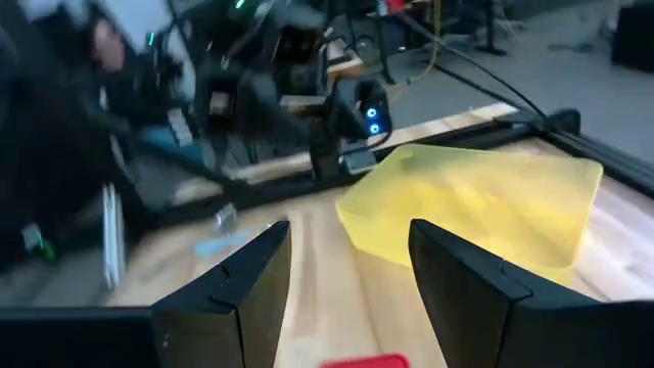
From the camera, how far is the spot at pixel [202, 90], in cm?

~27.6 cm

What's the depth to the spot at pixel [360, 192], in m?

~0.451 m

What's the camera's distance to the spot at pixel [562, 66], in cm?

~318.0 cm

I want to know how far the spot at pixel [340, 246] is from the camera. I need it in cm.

~45.5 cm

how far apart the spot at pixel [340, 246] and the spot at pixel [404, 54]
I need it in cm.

~483.6 cm

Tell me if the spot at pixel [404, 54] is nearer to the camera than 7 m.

yep

